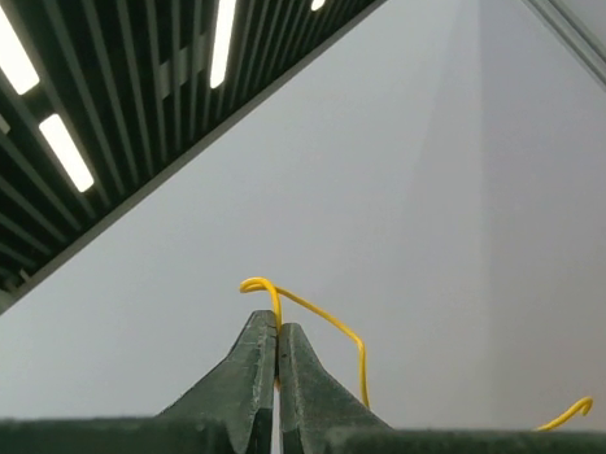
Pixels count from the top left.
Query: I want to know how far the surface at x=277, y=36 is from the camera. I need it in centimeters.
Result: 405.0 centimeters
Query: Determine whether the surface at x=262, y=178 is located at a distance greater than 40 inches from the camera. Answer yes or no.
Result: no
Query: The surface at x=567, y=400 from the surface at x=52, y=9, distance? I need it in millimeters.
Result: 2308 millimeters
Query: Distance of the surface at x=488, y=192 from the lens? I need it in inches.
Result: 34.3 inches
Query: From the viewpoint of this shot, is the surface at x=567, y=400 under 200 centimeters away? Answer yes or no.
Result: yes
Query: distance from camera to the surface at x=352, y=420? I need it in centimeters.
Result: 8.2 centimeters
